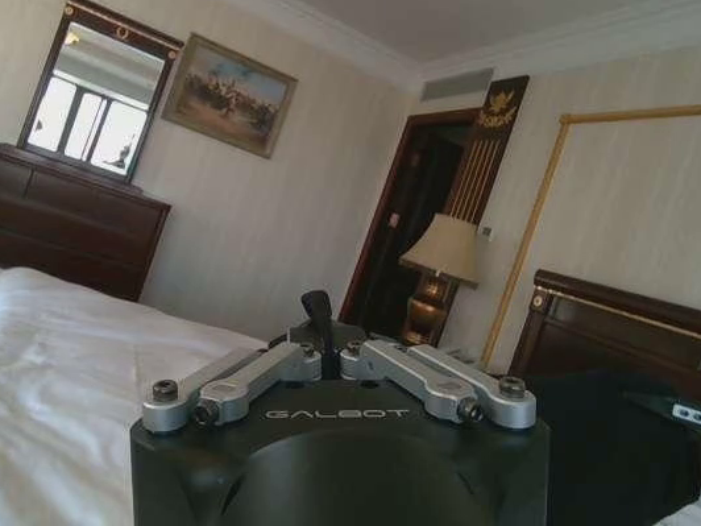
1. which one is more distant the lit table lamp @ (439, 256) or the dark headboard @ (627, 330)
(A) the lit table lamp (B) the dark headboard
(A)
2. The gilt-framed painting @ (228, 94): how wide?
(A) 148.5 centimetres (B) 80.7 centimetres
(B)
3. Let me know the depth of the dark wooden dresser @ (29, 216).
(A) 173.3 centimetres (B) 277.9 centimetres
(B)
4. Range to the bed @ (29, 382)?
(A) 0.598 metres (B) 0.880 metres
(B)
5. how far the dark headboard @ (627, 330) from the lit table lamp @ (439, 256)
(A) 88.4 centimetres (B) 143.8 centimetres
(A)
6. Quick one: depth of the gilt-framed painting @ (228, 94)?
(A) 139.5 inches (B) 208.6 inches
(A)
